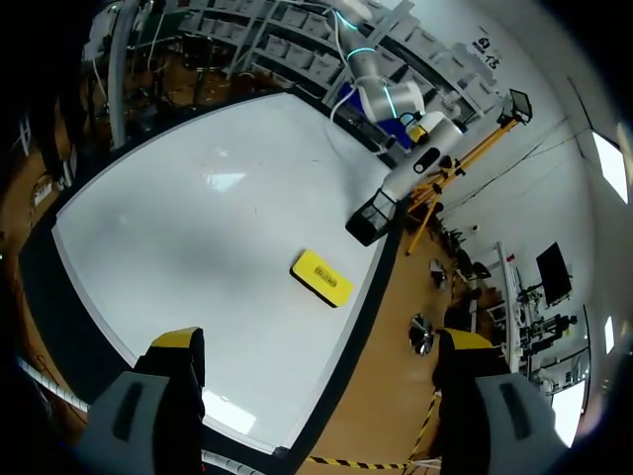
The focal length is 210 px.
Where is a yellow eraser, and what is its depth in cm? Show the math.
Position in the image: (311, 269)
Edge pixels: (298, 259), (347, 300)
Span in pixels = √((347 − 298)² + (300 − 259)²) = 64 px
Actual span ≈ 11.0 cm
Depth = focal length × actual span / span in pixels = 210 × 11.0 / 64 = 36.1 cm
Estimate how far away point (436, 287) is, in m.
1.935
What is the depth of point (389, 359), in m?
1.270
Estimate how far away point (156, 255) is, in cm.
24.5
